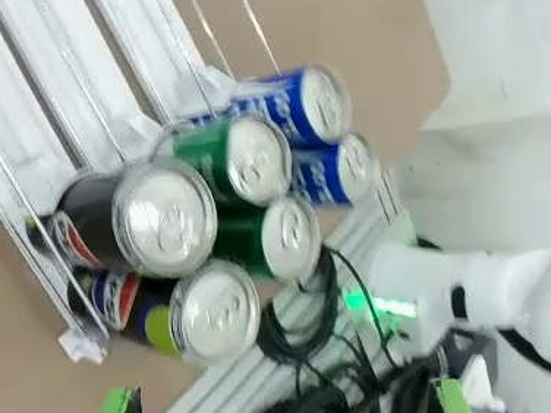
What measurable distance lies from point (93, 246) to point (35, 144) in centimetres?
12.1

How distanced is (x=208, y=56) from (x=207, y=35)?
0.063ft

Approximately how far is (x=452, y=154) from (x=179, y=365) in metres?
1.754

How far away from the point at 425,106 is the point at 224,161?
1.762 feet

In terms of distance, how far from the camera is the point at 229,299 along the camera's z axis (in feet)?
0.896

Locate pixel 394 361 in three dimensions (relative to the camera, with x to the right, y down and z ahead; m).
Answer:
(0.213, 0.264, 0.883)

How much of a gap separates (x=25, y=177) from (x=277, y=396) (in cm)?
51.1

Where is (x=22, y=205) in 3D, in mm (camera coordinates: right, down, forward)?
(-167, -2, 324)

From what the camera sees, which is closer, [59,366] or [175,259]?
[175,259]

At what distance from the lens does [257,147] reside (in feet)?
0.974

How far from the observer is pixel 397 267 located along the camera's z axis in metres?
0.823

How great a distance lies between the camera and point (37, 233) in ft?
1.048

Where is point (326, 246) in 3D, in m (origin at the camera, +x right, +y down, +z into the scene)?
(0.073, 0.057, 0.762)

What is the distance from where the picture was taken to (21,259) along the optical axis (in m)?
0.329

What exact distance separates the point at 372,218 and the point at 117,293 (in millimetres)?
623

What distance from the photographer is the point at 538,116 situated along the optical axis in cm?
165.8

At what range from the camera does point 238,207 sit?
0.307 metres

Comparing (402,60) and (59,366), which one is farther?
(402,60)

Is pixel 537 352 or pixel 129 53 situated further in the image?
pixel 537 352

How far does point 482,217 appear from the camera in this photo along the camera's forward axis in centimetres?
199.3

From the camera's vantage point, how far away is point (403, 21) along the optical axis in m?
0.718

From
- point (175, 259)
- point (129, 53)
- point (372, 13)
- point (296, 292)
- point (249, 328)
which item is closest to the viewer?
point (175, 259)

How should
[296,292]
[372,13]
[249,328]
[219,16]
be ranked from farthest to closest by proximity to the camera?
[296,292] > [372,13] > [219,16] > [249,328]
